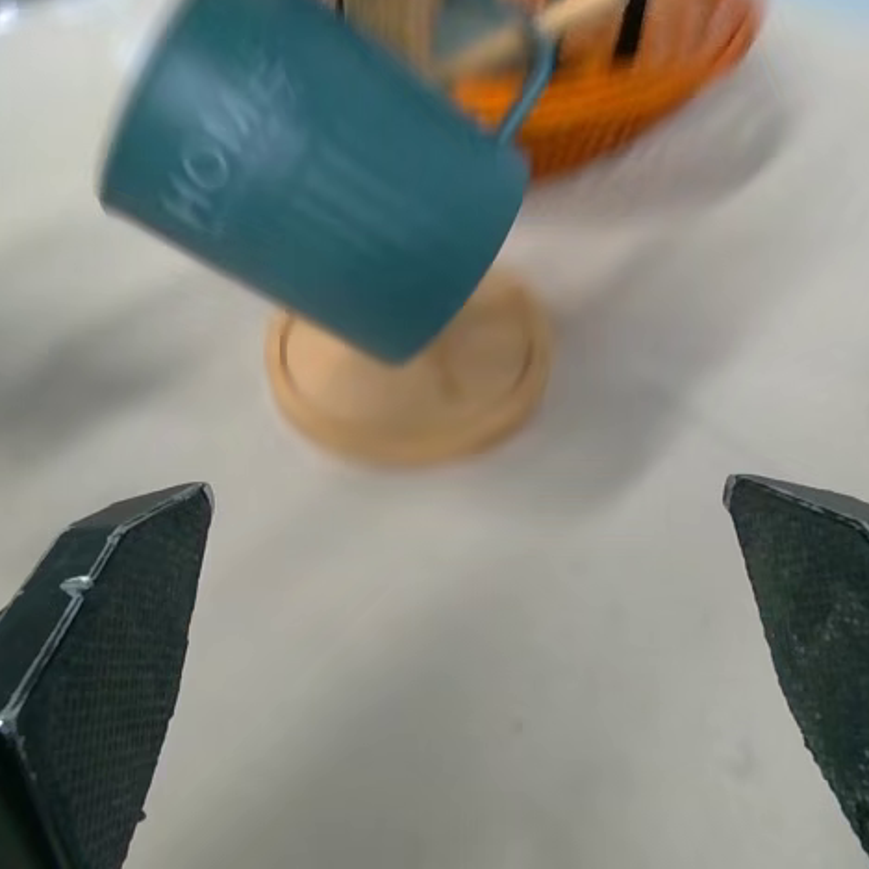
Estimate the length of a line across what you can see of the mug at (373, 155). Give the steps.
True size ≈ 9.6 cm
Endpoints: (156, 46), (509, 223)
Apparent size = √((509 − 156)² + (223 − 46)²) = 395 px
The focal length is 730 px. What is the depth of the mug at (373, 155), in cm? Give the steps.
Depth = focal length × true size / apparent size = 730 × 9.6 / 395 = 17.7 cm
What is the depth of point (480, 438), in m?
0.27
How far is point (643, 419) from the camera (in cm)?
27.1
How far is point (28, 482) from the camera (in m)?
0.28
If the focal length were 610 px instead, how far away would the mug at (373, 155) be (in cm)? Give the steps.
Depth = focal length × true size / apparent size = 610 × 9.6 / 395 = 14.8 cm
